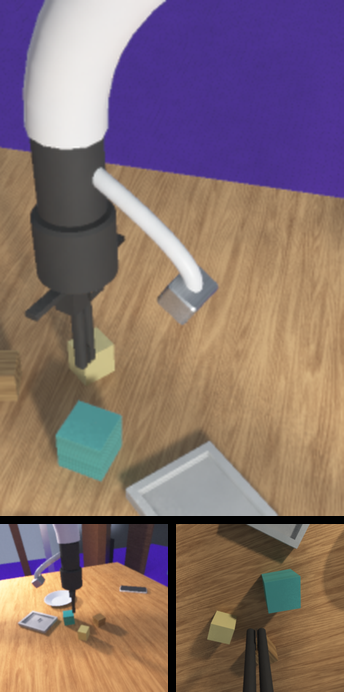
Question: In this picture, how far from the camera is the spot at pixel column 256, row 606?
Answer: Approx. 211 mm.

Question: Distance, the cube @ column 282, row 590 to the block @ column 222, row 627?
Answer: Approx. 98 mm.

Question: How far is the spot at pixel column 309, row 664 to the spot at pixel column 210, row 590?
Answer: Approx. 262 mm.

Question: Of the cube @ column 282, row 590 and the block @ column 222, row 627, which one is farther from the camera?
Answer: The block.

